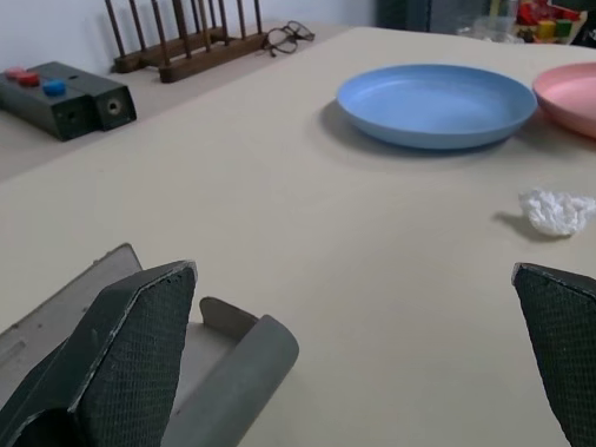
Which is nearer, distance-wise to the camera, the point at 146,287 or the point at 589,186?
the point at 146,287

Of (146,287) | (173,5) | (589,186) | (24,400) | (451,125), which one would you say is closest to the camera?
(24,400)

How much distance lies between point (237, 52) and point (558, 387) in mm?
711

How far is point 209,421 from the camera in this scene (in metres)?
0.170

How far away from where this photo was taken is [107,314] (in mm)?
73

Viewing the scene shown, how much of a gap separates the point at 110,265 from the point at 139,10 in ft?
1.977

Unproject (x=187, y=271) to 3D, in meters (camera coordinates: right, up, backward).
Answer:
(-0.023, -0.010, -0.099)

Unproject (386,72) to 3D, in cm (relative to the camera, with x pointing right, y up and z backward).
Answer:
(10.6, 17.7, -54.7)

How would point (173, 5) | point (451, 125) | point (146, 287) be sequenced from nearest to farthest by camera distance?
1. point (146, 287)
2. point (451, 125)
3. point (173, 5)

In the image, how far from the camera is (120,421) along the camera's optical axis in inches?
2.64

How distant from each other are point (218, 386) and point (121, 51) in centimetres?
63.7

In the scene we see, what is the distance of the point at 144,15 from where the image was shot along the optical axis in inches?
28.20

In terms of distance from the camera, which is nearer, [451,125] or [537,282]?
[537,282]

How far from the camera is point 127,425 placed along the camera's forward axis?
6.9 centimetres

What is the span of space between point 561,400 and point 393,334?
0.504ft

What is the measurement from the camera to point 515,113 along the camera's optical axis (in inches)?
17.46

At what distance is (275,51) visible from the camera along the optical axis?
73.7cm

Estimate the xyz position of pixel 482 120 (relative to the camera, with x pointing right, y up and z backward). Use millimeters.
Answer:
(182, 101, -454)

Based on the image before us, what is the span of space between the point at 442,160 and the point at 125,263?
0.269 m

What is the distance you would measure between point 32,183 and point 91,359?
407 mm

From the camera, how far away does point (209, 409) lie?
171 mm

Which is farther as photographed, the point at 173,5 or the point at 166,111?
the point at 173,5

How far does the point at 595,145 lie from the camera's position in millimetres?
393
